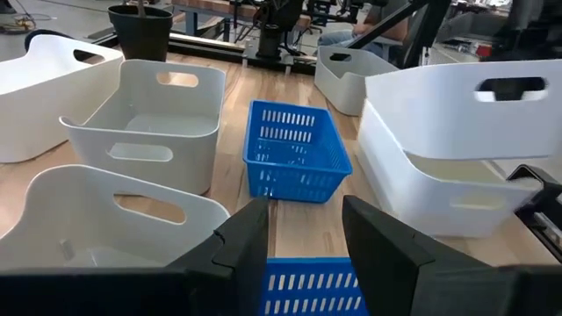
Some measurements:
Say the depth of the point at (21, 19). -> 316.6 centimeters
Could you work out the distance between the point at (21, 19) and the point at (411, 175)? -> 449.9 centimeters
which one is more distant the point at (85, 22) or the point at (411, 175) -> The point at (85, 22)
distance from camera to the point at (387, 25)? -> 65.2 centimeters
Along the viewing direction, how far away is the point at (86, 192)? -> 20.9 centimeters
Compute the depth of the point at (7, 194) in camera coordinates. -> 26.8 centimeters
what is distance of the point at (71, 51) to the camera -> 42.1 centimeters
